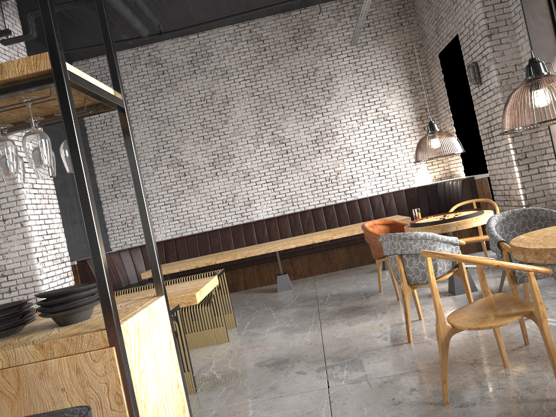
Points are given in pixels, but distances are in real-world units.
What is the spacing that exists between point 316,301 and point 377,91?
15.6ft

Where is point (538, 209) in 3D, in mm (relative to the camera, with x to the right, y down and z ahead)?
(2051, 84, 3784)

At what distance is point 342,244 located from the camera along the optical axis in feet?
27.3

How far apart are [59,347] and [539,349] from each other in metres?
3.05

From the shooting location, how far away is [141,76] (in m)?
9.57

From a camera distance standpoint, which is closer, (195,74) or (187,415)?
(187,415)

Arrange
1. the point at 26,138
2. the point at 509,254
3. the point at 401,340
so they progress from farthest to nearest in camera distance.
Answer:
the point at 401,340
the point at 509,254
the point at 26,138

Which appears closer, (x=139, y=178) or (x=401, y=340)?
(x=139, y=178)

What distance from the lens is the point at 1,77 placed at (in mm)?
1693

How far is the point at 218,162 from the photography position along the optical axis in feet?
31.1

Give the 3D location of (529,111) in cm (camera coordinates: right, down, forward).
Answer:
(940, -325, 1798)

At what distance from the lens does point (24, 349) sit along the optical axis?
66.4 inches

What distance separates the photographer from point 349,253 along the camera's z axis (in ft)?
27.4

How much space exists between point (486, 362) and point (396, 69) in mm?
7086

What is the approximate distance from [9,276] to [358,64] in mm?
6932

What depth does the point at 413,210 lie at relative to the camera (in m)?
5.53

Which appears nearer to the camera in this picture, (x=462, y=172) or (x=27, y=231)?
(x=27, y=231)

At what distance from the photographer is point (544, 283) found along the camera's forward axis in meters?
4.86

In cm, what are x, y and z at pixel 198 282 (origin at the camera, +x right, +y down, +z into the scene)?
(-78, 83, 474)

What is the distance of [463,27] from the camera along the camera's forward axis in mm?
6258

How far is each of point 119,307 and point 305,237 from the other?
5570 mm

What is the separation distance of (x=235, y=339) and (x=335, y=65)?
602 cm

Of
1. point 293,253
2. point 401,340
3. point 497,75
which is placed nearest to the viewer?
point 401,340
